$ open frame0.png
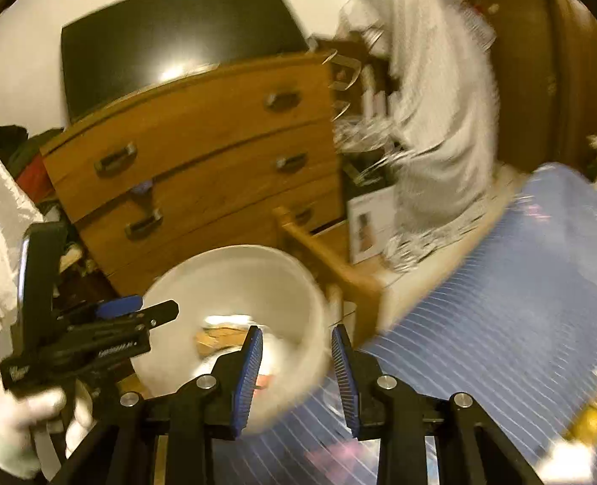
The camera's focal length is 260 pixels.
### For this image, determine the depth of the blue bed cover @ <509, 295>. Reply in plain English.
The estimated depth of the blue bed cover @ <509, 295> from the camera is 0.257 m.

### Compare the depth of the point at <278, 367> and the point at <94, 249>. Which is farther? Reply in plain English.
Between the point at <278, 367> and the point at <94, 249>, the more distant from the lens is the point at <94, 249>.

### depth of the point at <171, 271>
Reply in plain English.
The camera's distance to the point at <171, 271> comes out to 0.335 m.

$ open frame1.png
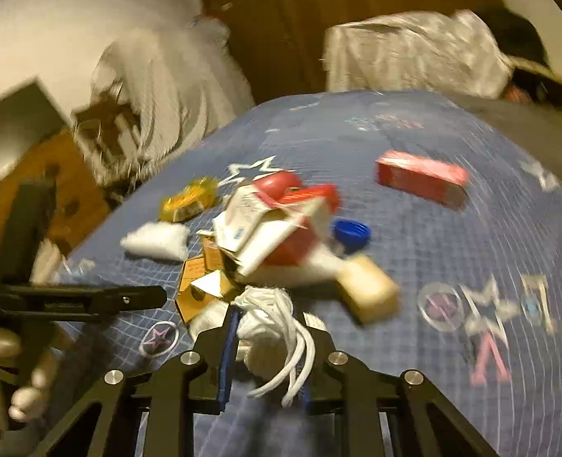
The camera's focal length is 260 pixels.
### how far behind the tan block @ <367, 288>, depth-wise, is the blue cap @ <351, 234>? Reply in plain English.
The additional distance from the camera to the blue cap @ <351, 234>, beyond the tan block @ <367, 288>, is 0.071 m.

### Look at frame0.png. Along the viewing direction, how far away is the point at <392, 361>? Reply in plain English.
The camera is separated from the point at <392, 361> by 0.225 m.

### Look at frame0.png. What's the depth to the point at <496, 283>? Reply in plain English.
Seen from the camera, the point at <496, 283> lies at a depth of 0.278 m.

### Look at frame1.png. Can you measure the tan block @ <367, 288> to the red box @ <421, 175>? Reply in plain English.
Taking depth into account, the tan block @ <367, 288> and the red box @ <421, 175> are 0.198 m apart.

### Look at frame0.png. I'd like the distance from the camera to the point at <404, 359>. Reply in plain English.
The range from the camera to the point at <404, 359> is 0.225 m.

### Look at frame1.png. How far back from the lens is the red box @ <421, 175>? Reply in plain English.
The red box @ <421, 175> is at a depth of 0.281 m.

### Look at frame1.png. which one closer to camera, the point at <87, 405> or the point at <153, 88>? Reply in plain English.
Of the two, the point at <87, 405> and the point at <153, 88>, the one nearest the camera is the point at <87, 405>.

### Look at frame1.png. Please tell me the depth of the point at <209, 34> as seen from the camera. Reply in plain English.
The point at <209, 34> lies at roughly 1.771 m from the camera.

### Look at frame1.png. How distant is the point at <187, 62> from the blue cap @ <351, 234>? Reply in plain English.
As the crow flies, the blue cap @ <351, 234> to the point at <187, 62> is 1.763 m.

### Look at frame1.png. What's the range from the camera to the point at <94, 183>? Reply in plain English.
The estimated depth of the point at <94, 183> from the camera is 0.882 m.

